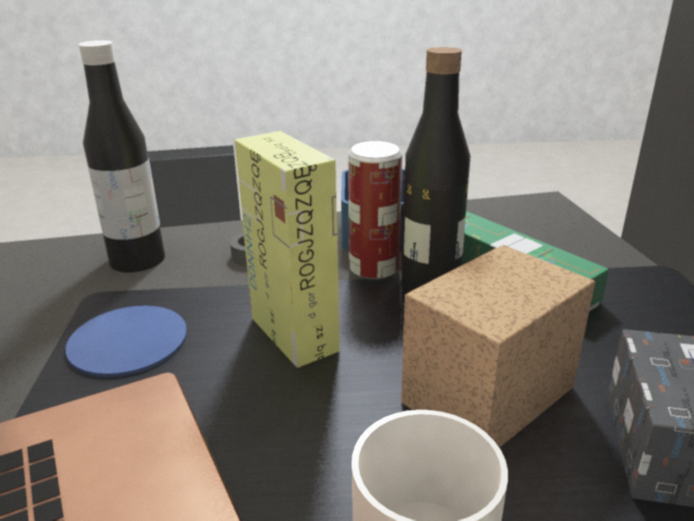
foreground pick, the bottle seen at <119, 167> vs the surface at <571, 280> - The surface at <571, 280>.
the box seen at <494, 340>-to-can seen at <375, 209> depth gap - 0.22m.
depth to the surface at <108, 354> - 0.53m.
further back: the surface at <466, 437> or the surface at <212, 286> - The surface at <212, 286>.
camera-to-surface at <245, 184> distance - 0.51m.
